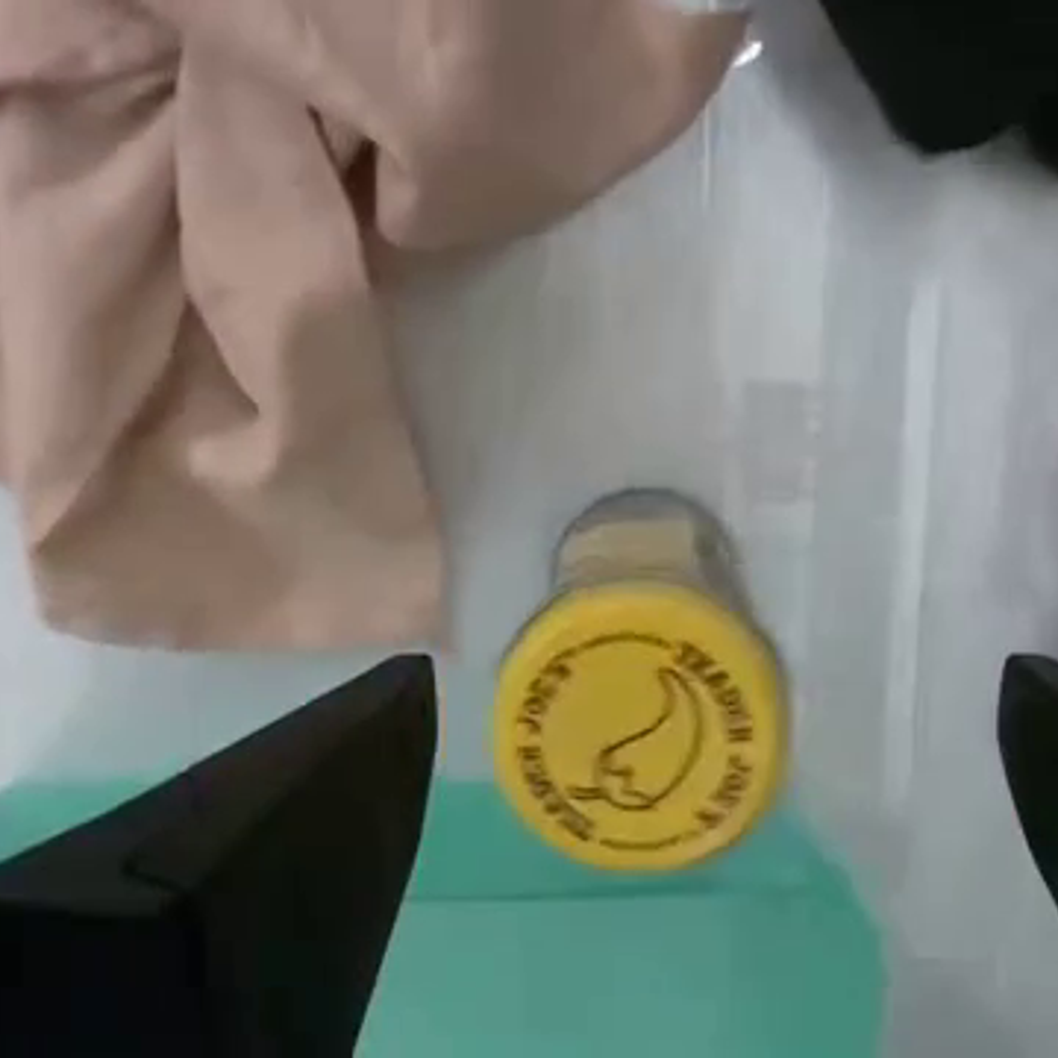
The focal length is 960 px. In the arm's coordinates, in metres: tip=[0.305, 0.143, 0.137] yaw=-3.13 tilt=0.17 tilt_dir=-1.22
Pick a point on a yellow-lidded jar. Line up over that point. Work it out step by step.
Yellow-lidded jar: pixel (636, 715)
Going straight down, the gripper lands at: (723, 621)
Gap right in the image ≈ -0.013 m
Gap up in the image ≈ -0.015 m
Image right, in the arm's axes = (cos(yaw), sin(yaw)) = (cos(-3.13), sin(-3.13)) = (-1.000, -0.012)
Image up, in the arm's axes = (-sin(yaw), cos(yaw)) = (0.012, -1.000)
Move = gap right * image right + gap up * image up = -0.013 * (-1.000, -0.012) + (-0.015) * (0.012, -1.000) = (0.013, 0.015) m
Goal = tip + move = (0.305, 0.143) + (0.013, 0.015) = (0.318, 0.158) m
Distance to move = sqrt(0.013^2 + 0.015^2) = 0.01985 m
Lined up to begin with (within 0.02 m)? 0.01985 < 0.02, so yes
